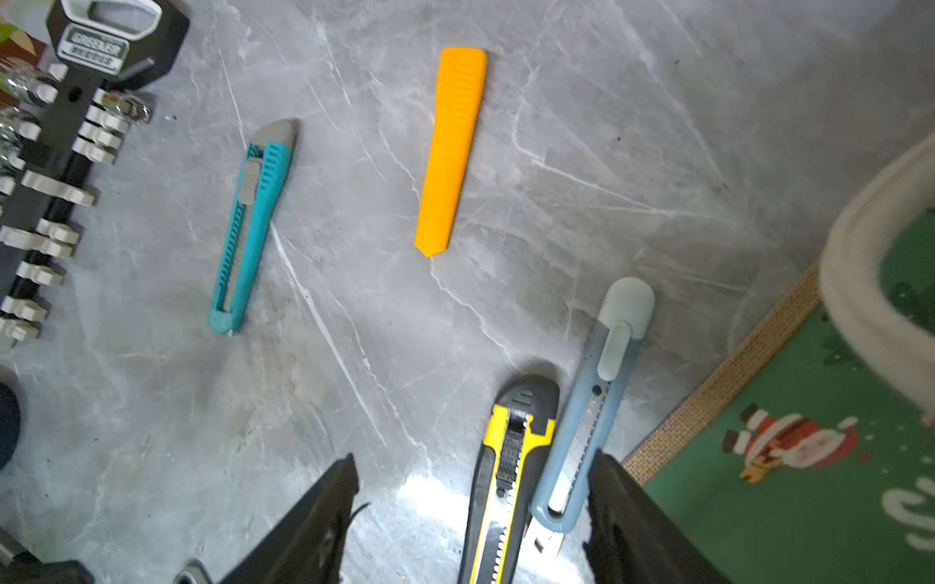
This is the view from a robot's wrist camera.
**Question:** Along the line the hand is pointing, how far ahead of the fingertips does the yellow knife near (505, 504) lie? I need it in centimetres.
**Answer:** 6.0

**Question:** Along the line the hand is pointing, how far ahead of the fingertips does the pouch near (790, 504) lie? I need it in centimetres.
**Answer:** 1.2

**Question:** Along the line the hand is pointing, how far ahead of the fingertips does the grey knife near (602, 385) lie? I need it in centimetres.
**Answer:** 9.3

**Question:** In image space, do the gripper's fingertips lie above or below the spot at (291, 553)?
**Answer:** Above.

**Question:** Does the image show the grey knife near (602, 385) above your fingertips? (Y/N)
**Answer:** Y.

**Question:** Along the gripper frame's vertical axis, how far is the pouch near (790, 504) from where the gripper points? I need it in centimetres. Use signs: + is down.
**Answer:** 2.9

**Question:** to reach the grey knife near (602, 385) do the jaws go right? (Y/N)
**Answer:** Y.

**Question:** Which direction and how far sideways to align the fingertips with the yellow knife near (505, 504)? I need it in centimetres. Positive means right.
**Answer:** 2.3

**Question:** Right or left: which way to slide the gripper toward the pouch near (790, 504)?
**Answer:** right

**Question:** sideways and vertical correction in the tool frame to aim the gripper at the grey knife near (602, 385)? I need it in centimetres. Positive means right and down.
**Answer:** (8.2, 4.9)

